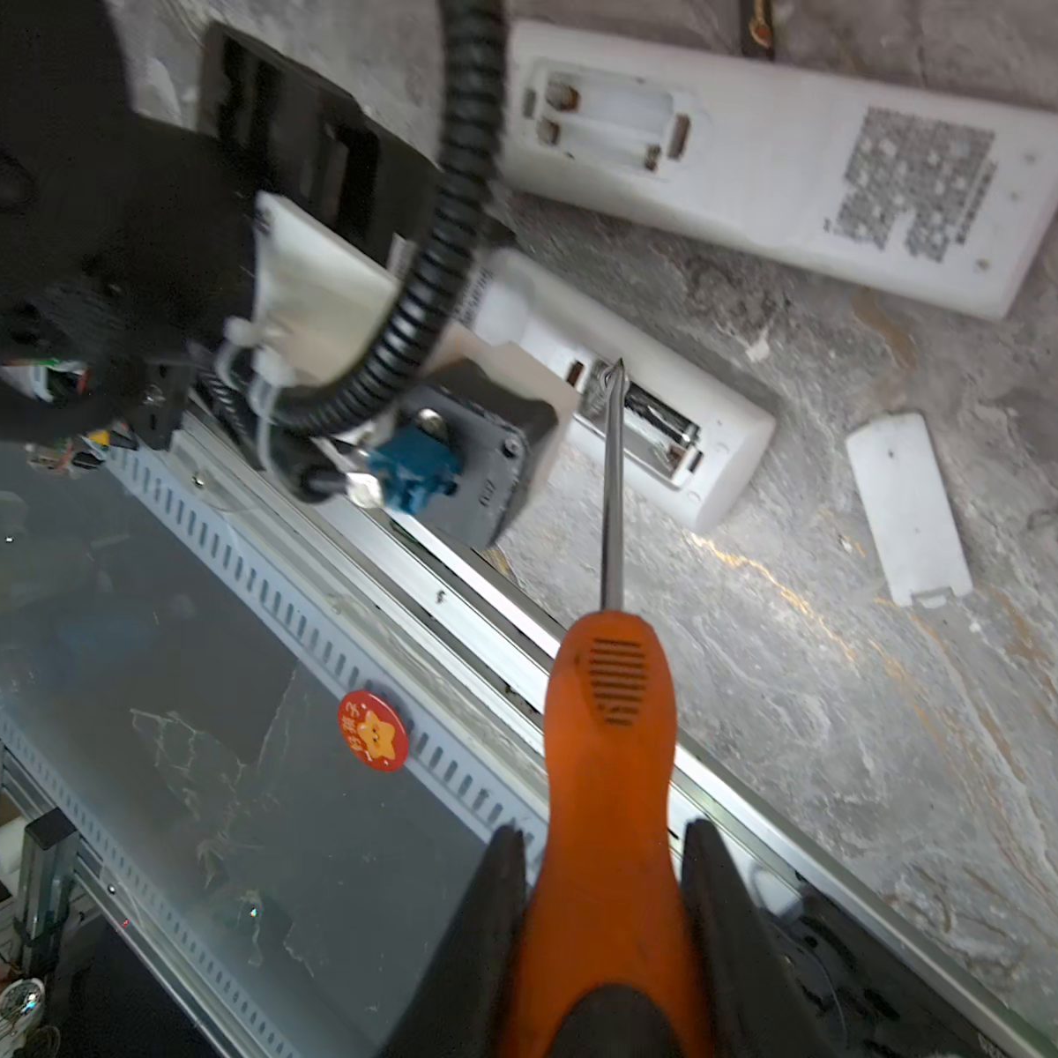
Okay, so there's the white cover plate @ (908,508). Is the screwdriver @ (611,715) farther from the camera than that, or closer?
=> closer
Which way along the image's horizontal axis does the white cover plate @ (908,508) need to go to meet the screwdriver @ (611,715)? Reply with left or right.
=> left
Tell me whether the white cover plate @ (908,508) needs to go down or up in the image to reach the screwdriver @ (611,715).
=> down
